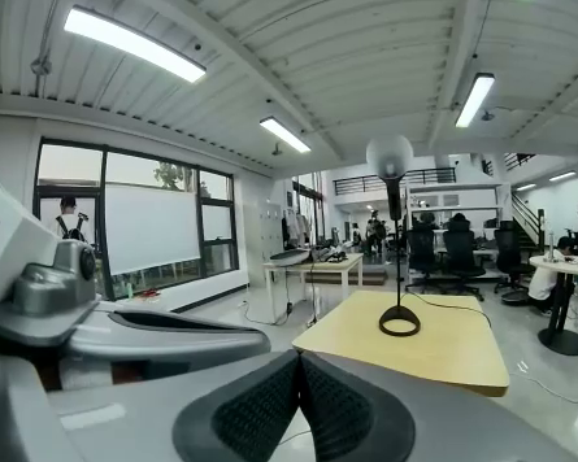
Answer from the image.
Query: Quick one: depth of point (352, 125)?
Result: about 255 cm
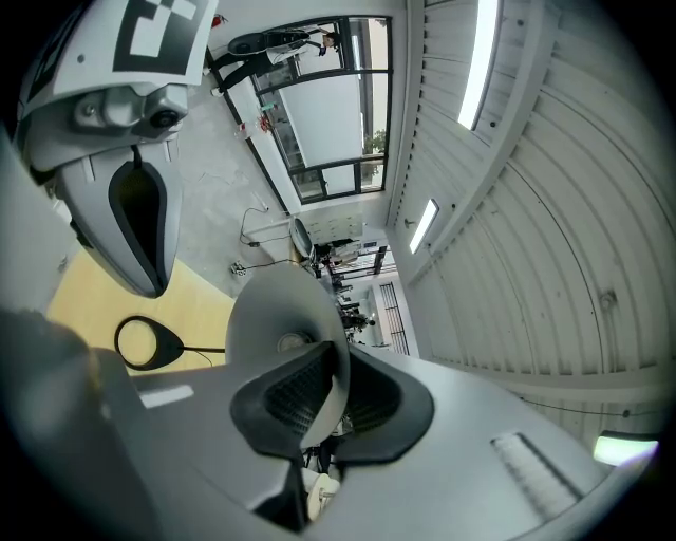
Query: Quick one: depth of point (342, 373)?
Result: about 9 cm
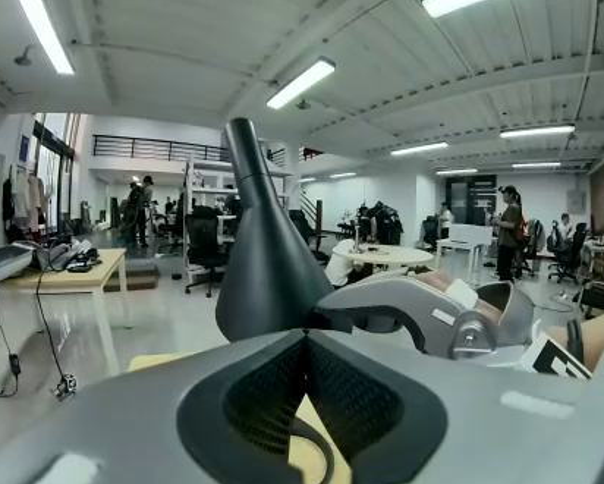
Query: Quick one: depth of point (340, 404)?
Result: about 8 cm
